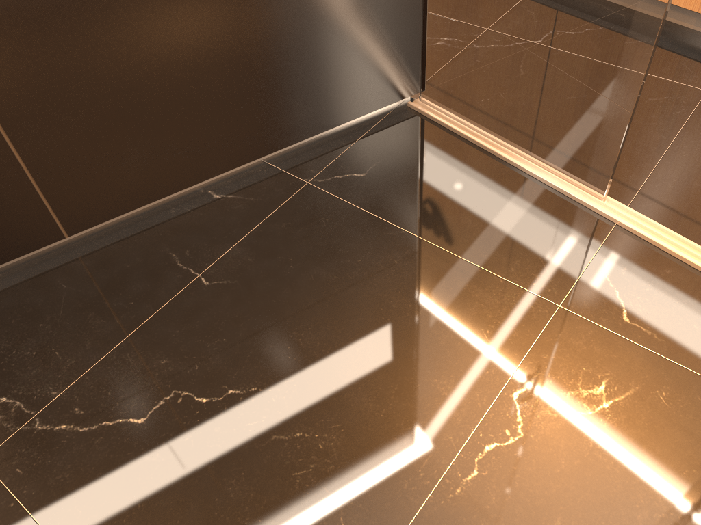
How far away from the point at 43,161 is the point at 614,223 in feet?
6.03

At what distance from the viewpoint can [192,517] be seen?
1.48m

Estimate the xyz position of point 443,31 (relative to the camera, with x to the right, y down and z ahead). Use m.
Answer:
(0.34, -0.84, 2.21)

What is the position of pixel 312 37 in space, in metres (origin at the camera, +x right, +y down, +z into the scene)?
(-0.13, -0.77, 2.08)

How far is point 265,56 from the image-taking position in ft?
6.66

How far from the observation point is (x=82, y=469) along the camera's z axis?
5.19ft

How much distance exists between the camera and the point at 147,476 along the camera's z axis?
5.10 feet

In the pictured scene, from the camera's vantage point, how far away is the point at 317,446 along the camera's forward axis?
1577mm

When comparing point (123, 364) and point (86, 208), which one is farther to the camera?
point (86, 208)

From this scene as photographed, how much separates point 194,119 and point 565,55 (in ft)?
3.97

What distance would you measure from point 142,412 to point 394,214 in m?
1.03

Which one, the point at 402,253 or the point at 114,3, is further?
the point at 402,253

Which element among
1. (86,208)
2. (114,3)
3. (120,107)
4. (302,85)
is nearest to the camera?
(114,3)

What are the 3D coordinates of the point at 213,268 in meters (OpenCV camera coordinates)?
(-0.45, 0.02, 2.01)

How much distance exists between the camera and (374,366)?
1724 millimetres

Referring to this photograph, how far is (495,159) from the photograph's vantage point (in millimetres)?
2275

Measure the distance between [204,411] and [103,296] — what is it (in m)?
0.58

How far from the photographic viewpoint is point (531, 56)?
197 centimetres

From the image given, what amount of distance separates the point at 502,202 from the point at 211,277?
1028 mm

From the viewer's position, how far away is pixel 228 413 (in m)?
1.66

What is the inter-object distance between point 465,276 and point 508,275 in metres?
0.13

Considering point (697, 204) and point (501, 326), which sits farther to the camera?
point (697, 204)

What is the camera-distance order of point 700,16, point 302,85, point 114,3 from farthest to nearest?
1. point 700,16
2. point 302,85
3. point 114,3
